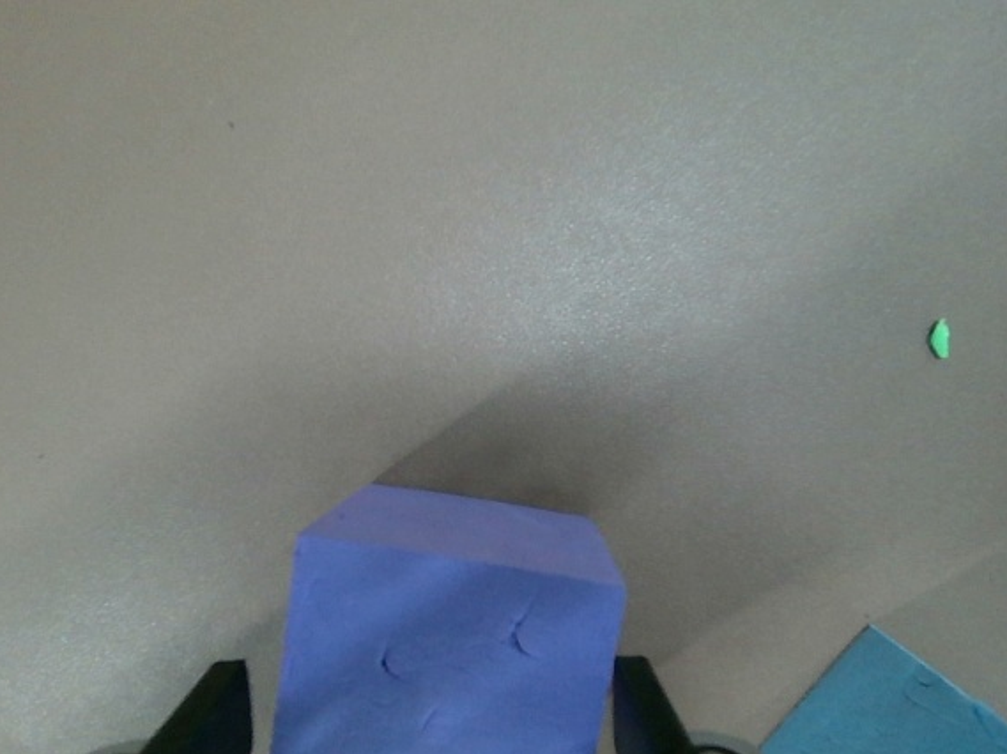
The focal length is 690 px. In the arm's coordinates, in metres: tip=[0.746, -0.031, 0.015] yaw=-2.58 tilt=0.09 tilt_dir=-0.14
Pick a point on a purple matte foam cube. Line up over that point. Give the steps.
Purple matte foam cube: at (443, 680)
Going straight down, the gripper lands at: (431, 676)
Error right in the image ≈ 0.007 m
Error up in the image ≈ 0.017 m
Image right, in the arm's axes = (cos(yaw), sin(yaw)) = (cos(-2.58), sin(-2.58)) = (-0.846, -0.533)
Image up, in the arm's axes = (-sin(yaw), cos(yaw)) = (0.533, -0.846)
Move = error right × image right + error up × image up = 0.007 × (-0.846, -0.533) + 0.017 × (0.533, -0.846) = (0.003, -0.018) m
Target = tip + move = (0.746, -0.031) + (0.003, -0.018) = (0.749, -0.049) m
Length of the move = √(0.003² + (-0.018)²) = 0.018 m
Lined up already (within 0.02 m)? 0.018 < 0.02, so yes
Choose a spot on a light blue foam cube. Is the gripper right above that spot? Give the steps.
Light blue foam cube: at (915, 733)
Going straight down, the gripper lands at: (431, 676)
Error right in the image ≈ 0.102 m
Error up in the image ≈ -0.001 m
Image right, in the arm's axes = (cos(yaw), sin(yaw)) = (cos(-2.58), sin(-2.58)) = (-0.846, -0.533)
Image up, in the arm's axes = (-sin(yaw), cos(yaw)) = (0.533, -0.846)
Move = error right × image right + error up × image up = 0.102 × (-0.846, -0.533) + (-0.001) × (0.533, -0.846) = (-0.087, -0.054) m
Target = tip + move = (0.746, -0.031) + (-0.087, -0.054) = (0.659, -0.085) m
Length of the move = √((-0.087)² + (-0.054)²) = 0.102 m
Lined up (within 0.02 m)? 0.102 ≥ 0.02, so no
